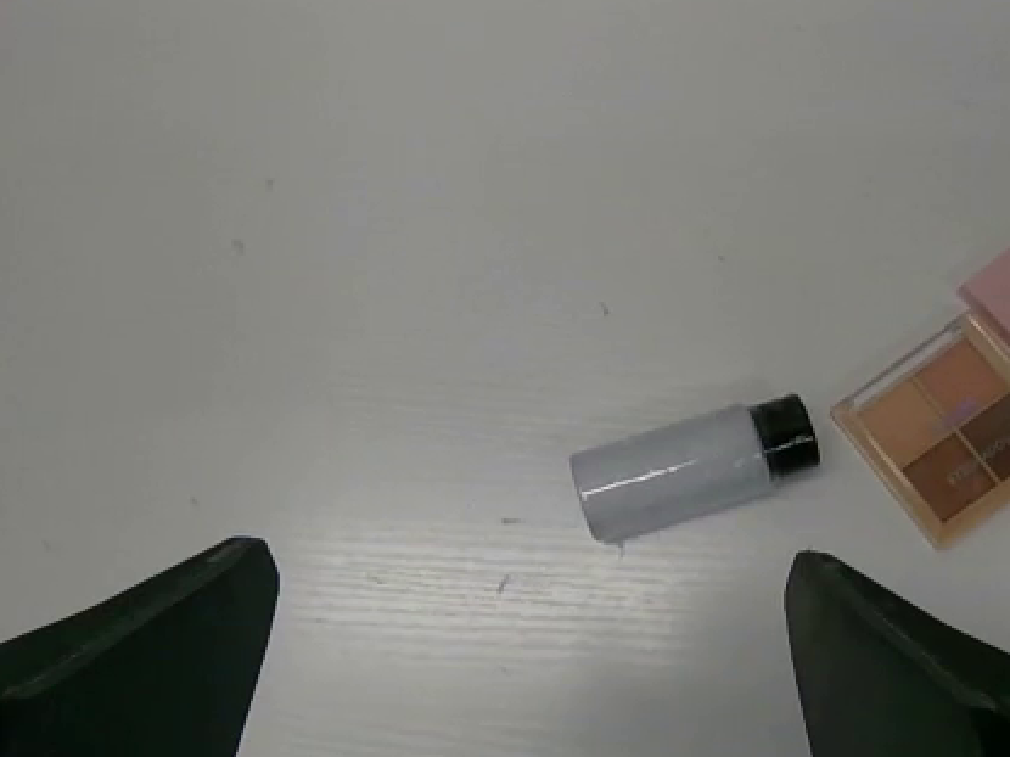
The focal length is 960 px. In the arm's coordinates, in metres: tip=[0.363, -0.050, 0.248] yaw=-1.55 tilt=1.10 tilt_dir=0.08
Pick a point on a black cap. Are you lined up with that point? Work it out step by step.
Black cap: pixel (787, 432)
Spot straight below the gripper: (619, 629)
Gap right in the picture ≈ 0.064 m
Gap up in the picture ≈ 0.070 m
Picture right, in the arm's axes = (cos(yaw), sin(yaw)) = (cos(-1.55), sin(-1.55)) = (0.021, -1.000)
Picture up, in the arm's axes = (-sin(yaw), cos(yaw)) = (1.000, 0.021)
Move = gap right × picture right + gap up × picture up = 0.064 × (0.021, -1.000) + 0.070 × (1.000, 0.021) = (0.071, -0.063) m
New position = tip + move = (0.363, -0.050) + (0.071, -0.063) = (0.434, -0.113) m
Length of the move = √(0.071² + (-0.063)²) = 0.095 m
Lined up (within 0.02 m)? 0.095 ≥ 0.02, so no
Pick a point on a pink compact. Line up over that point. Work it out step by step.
Pink compact: pixel (977, 415)
Spot straight below the gripper: (619, 629)
Gap right in the picture ≈ 0.139 m
Gap up in the picture ≈ 0.081 m
Picture right, in the arm's axes = (cos(yaw), sin(yaw)) = (cos(-1.55), sin(-1.55)) = (0.021, -1.000)
Picture up, in the arm's axes = (-sin(yaw), cos(yaw)) = (1.000, 0.021)
Move = gap right × picture right + gap up × picture up = 0.139 × (0.021, -1.000) + 0.081 × (1.000, 0.021) = (0.084, -0.137) m
New position = tip + move = (0.363, -0.050) + (0.084, -0.137) = (0.447, -0.187) m
Length of the move = √(0.084² + (-0.137)²) = 0.161 m
Lined up before the move (within 0.02 m)? 0.161 ≥ 0.02, so no
